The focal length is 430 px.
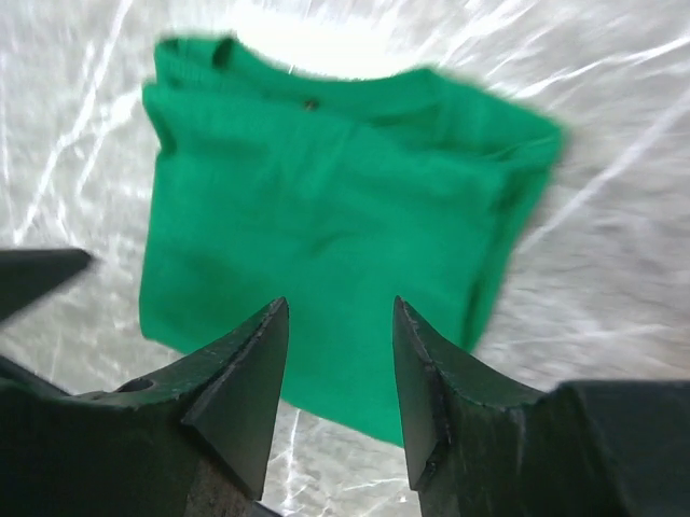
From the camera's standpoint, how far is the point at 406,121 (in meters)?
0.240

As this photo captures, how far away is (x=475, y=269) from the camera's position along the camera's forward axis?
0.236 metres

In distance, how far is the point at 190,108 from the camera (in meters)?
0.249

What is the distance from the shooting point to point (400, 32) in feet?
0.769

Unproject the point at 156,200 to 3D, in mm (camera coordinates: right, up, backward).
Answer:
(-135, 38, -289)

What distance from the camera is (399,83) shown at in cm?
23.9

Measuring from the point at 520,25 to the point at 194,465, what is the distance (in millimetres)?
243

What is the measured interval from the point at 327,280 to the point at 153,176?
149 millimetres

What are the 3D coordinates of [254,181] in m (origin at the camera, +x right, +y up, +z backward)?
(-0.062, 0.047, -0.268)

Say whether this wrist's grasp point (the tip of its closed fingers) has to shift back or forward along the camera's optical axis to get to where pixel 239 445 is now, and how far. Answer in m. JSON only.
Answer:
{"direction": "back", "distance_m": 0.060}

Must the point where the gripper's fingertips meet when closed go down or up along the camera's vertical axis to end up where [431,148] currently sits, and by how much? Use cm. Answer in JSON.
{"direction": "up", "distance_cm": 7.7}

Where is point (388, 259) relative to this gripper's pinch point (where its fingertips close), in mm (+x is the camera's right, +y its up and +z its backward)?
(26, 17, -100)

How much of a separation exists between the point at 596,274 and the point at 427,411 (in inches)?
7.98

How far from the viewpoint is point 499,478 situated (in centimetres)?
4.9

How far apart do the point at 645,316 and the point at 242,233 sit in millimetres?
245

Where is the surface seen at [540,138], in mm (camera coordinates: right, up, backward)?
(96, 61, -217)

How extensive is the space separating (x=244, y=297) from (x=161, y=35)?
0.181 m

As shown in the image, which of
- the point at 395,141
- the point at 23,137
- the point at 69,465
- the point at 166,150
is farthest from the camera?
the point at 23,137

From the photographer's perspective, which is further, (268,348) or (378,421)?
(378,421)

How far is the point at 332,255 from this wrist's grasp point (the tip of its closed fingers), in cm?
11.7

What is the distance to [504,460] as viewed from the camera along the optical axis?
4.7 cm

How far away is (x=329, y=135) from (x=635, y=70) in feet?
0.520

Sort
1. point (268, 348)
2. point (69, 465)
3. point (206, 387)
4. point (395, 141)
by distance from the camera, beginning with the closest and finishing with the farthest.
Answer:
1. point (69, 465)
2. point (206, 387)
3. point (268, 348)
4. point (395, 141)

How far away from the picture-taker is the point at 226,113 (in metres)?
0.246

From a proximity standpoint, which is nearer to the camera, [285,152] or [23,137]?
[285,152]

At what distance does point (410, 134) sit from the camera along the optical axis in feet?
0.779
